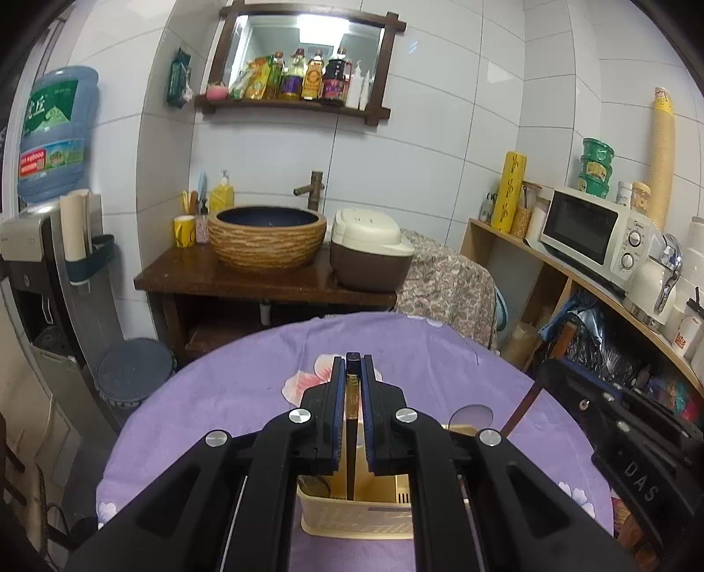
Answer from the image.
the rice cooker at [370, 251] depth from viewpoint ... 66 centimetres
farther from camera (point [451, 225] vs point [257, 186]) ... Point [451, 225]
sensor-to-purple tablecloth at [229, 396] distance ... 35 centimetres
